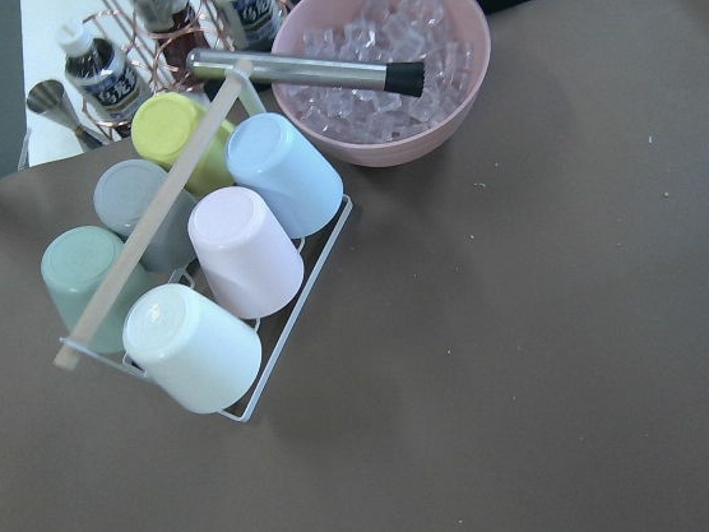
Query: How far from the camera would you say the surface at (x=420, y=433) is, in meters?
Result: 0.50 m
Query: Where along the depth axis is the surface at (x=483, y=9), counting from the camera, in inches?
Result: 26 in
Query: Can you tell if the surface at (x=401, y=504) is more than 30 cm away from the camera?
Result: yes
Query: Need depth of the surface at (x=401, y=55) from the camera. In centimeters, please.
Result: 57 cm
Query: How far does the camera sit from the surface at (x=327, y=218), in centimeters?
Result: 49 cm
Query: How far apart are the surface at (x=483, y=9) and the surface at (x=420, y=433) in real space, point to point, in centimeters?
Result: 47 cm
